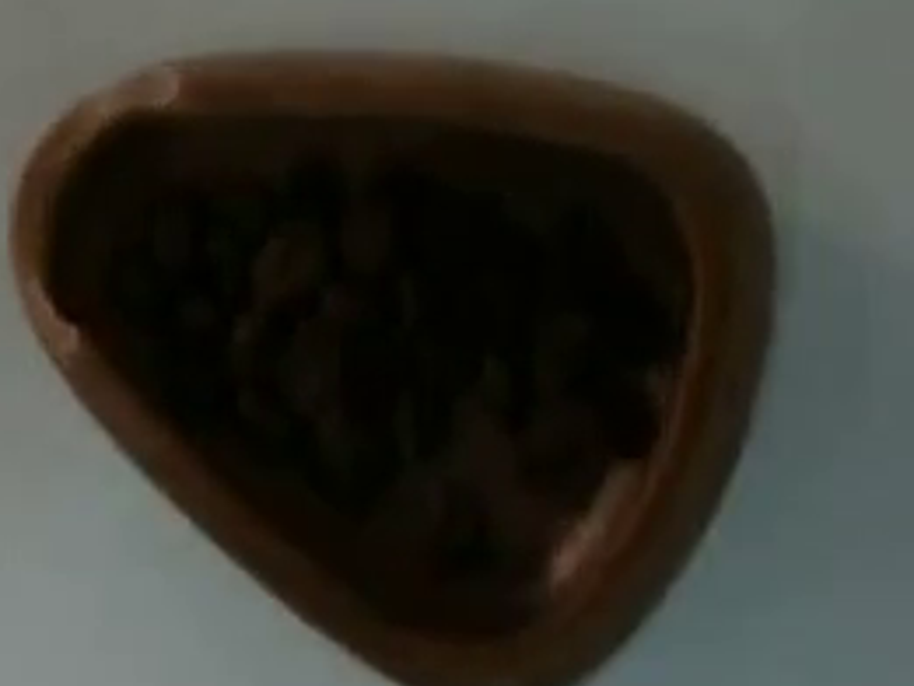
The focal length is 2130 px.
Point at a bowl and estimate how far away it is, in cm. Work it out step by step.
Position in the image: (418, 320)
Endpoints: (16, 266), (740, 447)
Size in pixels = √((740 - 16)² + (447 - 266)²) = 746 px
Physical size ≈ 9.0 cm
Depth = focal length · physical size / size in pixels = 2130 · 9.0 / 746 = 25.7 cm
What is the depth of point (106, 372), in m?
0.258
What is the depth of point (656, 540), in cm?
25.4
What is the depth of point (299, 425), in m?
0.258
